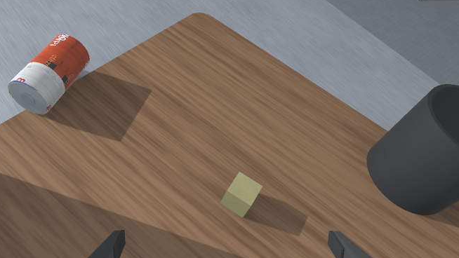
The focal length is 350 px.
Getting the fingertips onto the mug requires moving 15.2 centimetres to the right, 1.7 centimetres up and 8.1 centimetres forward.
Right now, the battery is 17.7 centimetres from the gripper tips.
With respect to the gripper tips, the lateral displacement of the block is 1.4 centimetres to the right.
